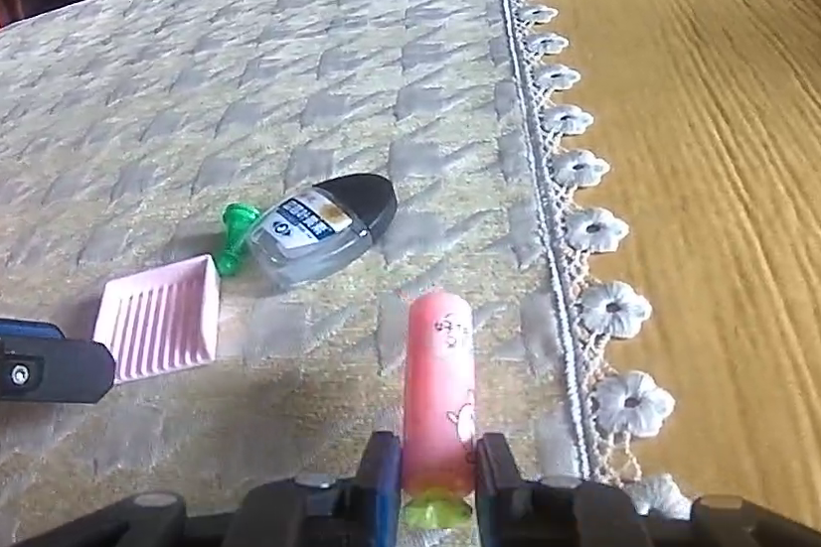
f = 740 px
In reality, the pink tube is 0.6 inches wide.
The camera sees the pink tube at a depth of 6.0 inches.
